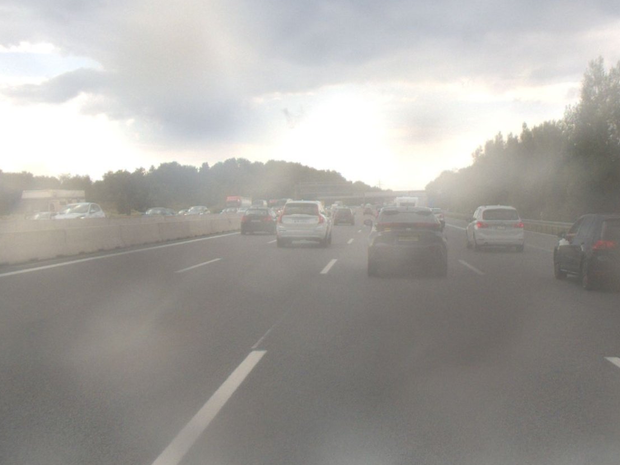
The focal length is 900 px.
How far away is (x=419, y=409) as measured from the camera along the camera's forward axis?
6.81 meters

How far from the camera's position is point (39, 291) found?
16.4m

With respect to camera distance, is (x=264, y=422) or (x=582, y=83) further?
(x=582, y=83)

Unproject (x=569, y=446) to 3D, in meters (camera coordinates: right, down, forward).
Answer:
(1.67, 1.31, 5.73)

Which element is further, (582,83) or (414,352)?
(582,83)

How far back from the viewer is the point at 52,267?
22573mm

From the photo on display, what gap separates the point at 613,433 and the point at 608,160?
4680 centimetres

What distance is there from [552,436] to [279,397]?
2.32m

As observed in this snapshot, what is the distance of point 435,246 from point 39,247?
12.8 meters

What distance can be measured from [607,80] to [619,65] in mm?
3013

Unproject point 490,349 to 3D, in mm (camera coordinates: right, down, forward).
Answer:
(1914, 1186, 9541)

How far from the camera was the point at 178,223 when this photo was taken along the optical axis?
44.1 m

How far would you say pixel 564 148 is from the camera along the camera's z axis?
5276 cm

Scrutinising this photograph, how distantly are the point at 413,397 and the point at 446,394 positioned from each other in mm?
277

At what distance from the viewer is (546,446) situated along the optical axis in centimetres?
572

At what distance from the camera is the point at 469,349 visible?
9502mm

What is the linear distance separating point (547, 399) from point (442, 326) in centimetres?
441

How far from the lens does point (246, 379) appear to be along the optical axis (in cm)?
806

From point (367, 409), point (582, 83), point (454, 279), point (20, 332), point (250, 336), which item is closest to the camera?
point (367, 409)

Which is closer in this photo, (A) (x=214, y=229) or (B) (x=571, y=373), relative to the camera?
(B) (x=571, y=373)

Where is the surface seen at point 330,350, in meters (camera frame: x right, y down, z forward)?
(0.22, 1.18, 9.56)

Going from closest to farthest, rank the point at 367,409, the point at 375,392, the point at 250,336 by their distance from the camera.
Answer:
the point at 367,409 → the point at 375,392 → the point at 250,336

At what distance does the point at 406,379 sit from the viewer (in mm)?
7945
